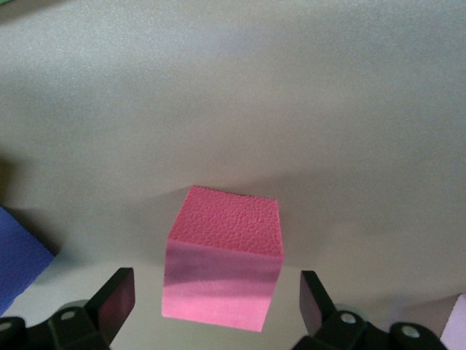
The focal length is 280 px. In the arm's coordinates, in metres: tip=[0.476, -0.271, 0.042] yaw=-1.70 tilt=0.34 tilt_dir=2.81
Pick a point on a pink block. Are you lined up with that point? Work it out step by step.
Pink block: at (224, 259)
Going straight down, the gripper lands at: (217, 284)
Error right in the picture: about 0.006 m
Error up in the picture: about 0.026 m
Picture right, in the arm's axes = (cos(yaw), sin(yaw)) = (cos(-1.70), sin(-1.70)) = (-0.129, -0.992)
Picture up, in the arm's axes = (-sin(yaw), cos(yaw)) = (0.992, -0.129)
Move = error right * picture right + error up * picture up = 0.006 * (-0.129, -0.992) + 0.026 * (0.992, -0.129) = (0.025, -0.009) m
Target = tip + move = (0.476, -0.271) + (0.025, -0.009) = (0.501, -0.280) m
Distance to move = sqrt(0.025^2 + (-0.009)^2) = 0.027 m
Lined up (within 0.02 m)? 0.027 >= 0.02, so no
